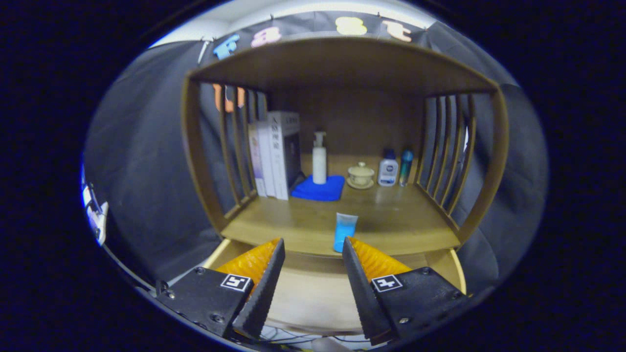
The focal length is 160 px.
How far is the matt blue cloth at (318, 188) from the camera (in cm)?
46.3
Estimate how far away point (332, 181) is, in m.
0.514
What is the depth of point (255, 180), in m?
0.429
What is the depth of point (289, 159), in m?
0.422
